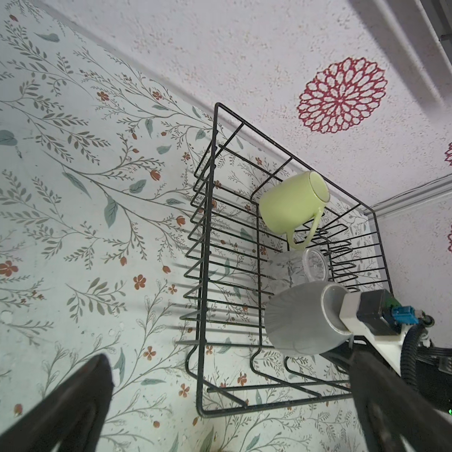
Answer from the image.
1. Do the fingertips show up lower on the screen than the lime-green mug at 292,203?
Yes.
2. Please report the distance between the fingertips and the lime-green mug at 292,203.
Around 34 centimetres.
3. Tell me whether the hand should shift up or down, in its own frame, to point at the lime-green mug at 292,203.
Down.
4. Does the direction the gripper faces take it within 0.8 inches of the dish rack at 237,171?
No.
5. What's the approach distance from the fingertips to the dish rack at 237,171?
Around 41 centimetres.
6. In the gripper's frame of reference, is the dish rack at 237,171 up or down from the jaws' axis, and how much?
5 centimetres down.
